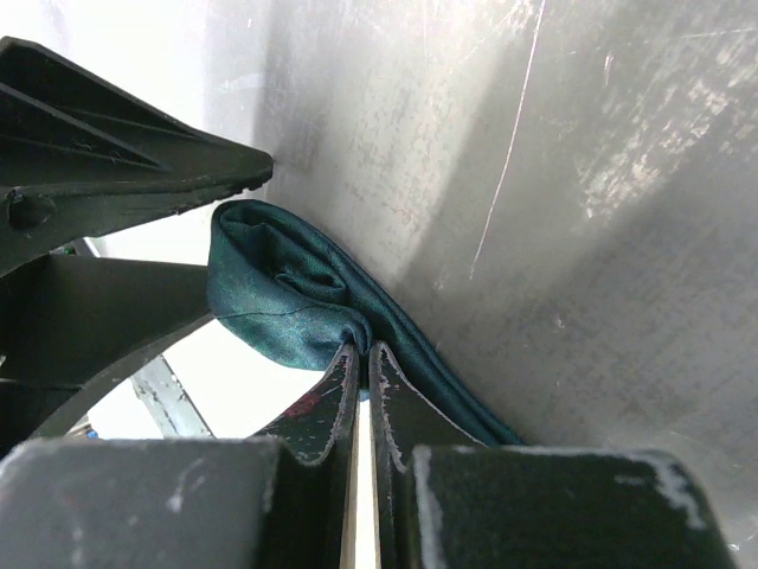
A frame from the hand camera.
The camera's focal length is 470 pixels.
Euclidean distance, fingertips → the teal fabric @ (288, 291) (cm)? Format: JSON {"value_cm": 3.2}
